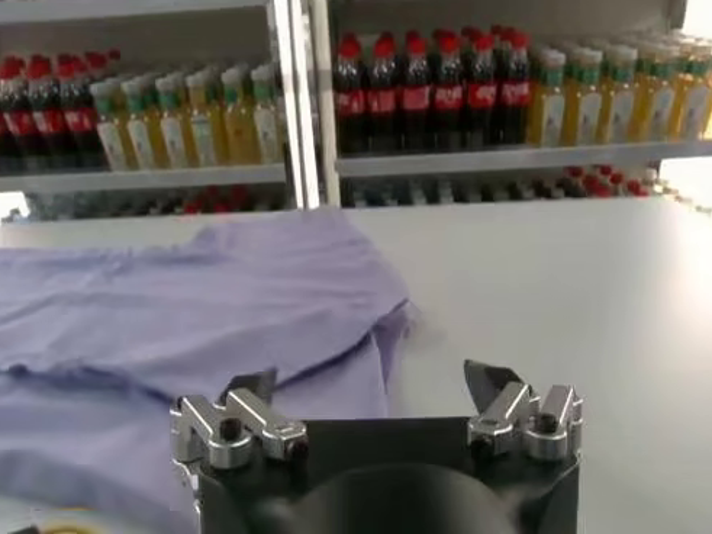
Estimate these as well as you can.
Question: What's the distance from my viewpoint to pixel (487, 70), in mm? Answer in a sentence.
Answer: In this image, the depth of pixel (487, 70) is roughly 992 mm.

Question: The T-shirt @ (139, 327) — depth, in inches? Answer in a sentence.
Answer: Relative to the camera, the T-shirt @ (139, 327) sits at a depth of 14.3 in.

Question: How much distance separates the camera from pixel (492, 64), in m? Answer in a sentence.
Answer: The estimated depth of pixel (492, 64) from the camera is 0.990 m.

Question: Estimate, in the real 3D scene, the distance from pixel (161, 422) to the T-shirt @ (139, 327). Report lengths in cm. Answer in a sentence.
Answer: The T-shirt @ (139, 327) lies at a distance from pixel (161, 422) of about 11.5 cm.

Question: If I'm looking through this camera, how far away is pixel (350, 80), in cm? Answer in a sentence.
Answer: Pixel (350, 80) has a depth from the camera of 101.0 cm.

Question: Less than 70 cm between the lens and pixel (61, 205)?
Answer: no

